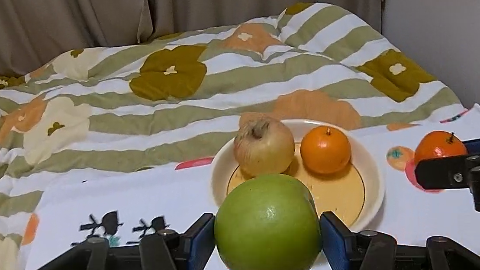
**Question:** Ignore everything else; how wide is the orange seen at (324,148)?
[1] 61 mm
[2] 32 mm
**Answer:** [1]

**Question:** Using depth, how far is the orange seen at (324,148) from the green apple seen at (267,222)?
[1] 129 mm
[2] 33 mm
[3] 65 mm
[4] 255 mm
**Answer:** [4]

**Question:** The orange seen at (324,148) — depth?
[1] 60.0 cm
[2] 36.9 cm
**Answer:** [2]

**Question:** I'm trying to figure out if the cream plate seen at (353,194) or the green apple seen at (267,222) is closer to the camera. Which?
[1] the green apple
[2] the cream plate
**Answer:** [1]

